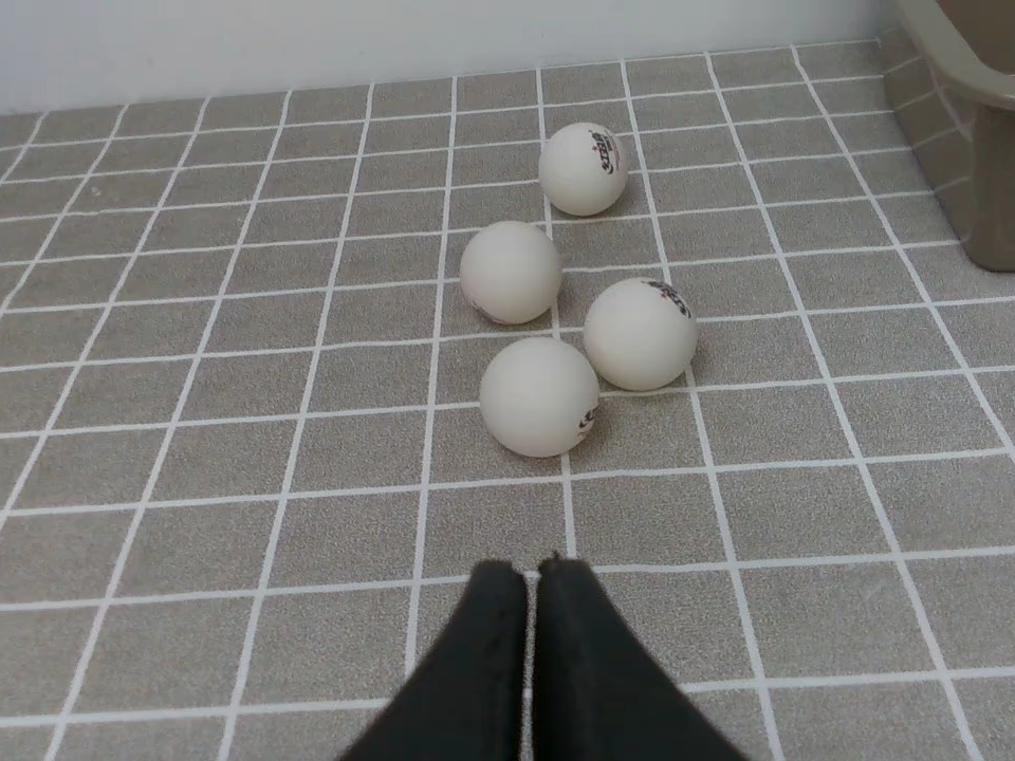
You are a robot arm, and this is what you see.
the ball seen at (540, 384)_width = 1.5 inches.
the ball seen at (540, 384) range from camera = 11.8 inches.
